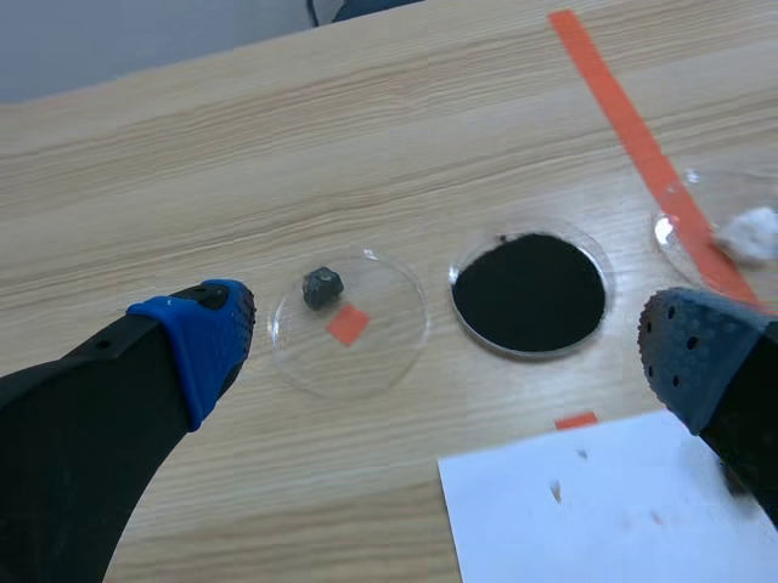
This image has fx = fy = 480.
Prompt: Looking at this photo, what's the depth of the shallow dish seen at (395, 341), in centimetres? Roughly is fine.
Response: It's 27 centimetres away.

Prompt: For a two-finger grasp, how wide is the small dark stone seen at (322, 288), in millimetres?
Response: It's about 26 millimetres across.

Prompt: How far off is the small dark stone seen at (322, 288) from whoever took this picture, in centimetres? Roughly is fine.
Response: It's roughly 28 centimetres from the lens.

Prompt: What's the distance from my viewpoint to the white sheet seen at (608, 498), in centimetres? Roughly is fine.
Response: Maybe 22 centimetres.

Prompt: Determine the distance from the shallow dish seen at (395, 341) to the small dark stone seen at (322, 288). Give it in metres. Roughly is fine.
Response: It comes to 0.05 metres.

